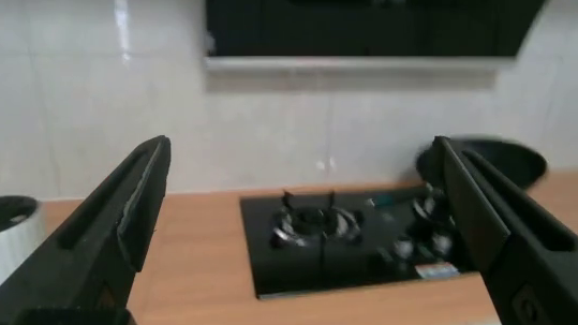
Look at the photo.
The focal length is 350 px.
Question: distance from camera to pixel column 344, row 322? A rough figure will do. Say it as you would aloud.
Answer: Fifty-eight centimetres.

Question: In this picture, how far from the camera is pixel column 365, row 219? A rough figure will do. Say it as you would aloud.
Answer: Eighty-eight centimetres.

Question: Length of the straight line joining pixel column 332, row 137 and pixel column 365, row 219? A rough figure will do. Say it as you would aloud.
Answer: Twenty-eight centimetres.

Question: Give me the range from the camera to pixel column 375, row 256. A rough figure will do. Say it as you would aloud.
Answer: Seventy-four centimetres.

